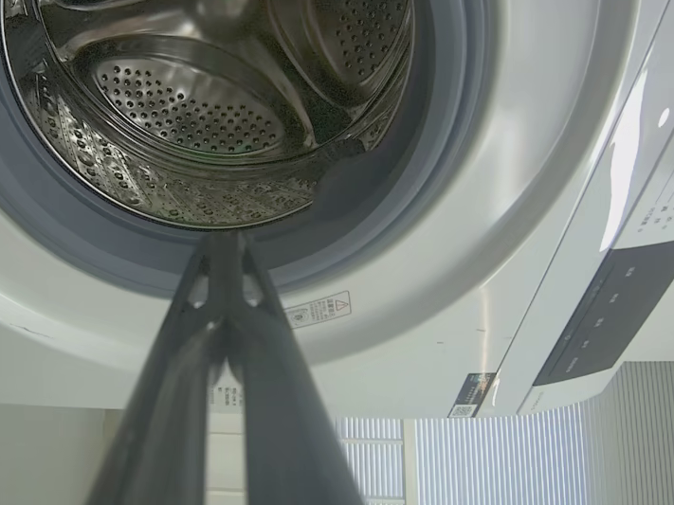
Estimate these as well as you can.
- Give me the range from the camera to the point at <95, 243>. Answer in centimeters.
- 33.4cm
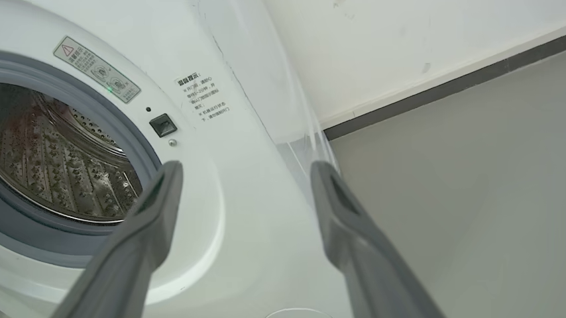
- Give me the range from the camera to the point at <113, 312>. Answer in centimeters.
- 6.2cm
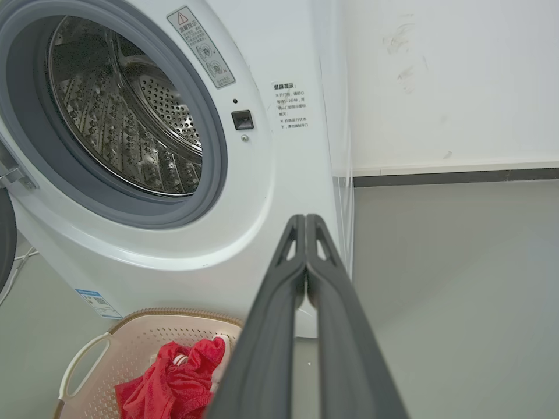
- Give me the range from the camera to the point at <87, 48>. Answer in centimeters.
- 59.3cm
